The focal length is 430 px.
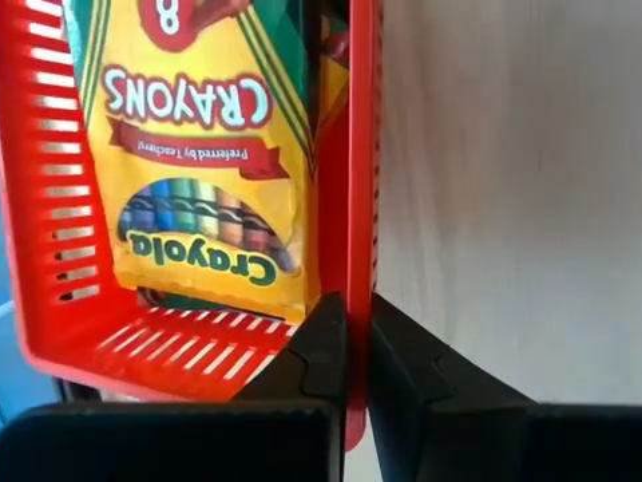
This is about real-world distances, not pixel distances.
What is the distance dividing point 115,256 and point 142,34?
81 mm

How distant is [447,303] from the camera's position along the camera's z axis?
174mm

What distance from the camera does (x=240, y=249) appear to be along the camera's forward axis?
14.3cm

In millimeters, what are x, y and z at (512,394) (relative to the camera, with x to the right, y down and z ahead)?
(27, 22, 62)

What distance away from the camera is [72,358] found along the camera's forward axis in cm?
14.7

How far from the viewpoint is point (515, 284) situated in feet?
0.527

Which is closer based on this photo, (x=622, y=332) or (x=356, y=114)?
(x=356, y=114)

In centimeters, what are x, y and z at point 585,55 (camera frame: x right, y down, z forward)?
(8.1, -5.7, 13.4)

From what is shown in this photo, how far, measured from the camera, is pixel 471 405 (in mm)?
57

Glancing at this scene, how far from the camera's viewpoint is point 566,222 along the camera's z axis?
14.8 centimetres

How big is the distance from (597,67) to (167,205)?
14.4 cm

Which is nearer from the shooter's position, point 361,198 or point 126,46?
point 361,198

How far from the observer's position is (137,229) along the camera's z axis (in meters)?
0.157

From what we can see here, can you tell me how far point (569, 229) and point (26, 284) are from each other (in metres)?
0.186

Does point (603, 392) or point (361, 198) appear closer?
point (361, 198)

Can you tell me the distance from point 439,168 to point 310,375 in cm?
11.7

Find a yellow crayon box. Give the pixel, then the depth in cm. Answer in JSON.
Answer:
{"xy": [202, 147], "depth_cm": 13.7}

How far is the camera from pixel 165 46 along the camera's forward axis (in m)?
0.132
